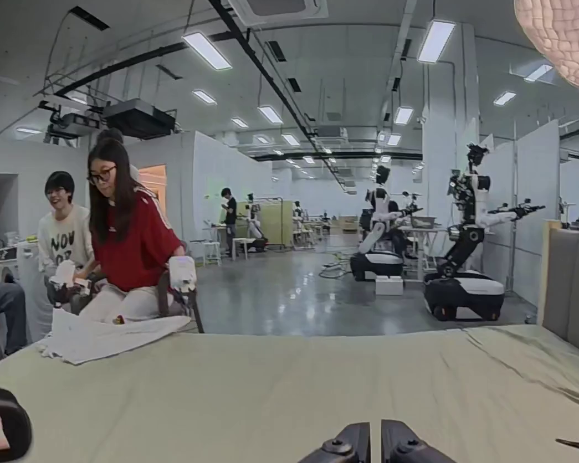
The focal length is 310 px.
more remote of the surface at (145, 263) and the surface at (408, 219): the surface at (408, 219)
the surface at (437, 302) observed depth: 2.3 metres
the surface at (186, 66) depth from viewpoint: 6.7 metres
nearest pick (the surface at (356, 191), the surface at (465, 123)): the surface at (465, 123)
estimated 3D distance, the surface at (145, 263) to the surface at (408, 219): 3.5 metres
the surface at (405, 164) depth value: 7.1 metres
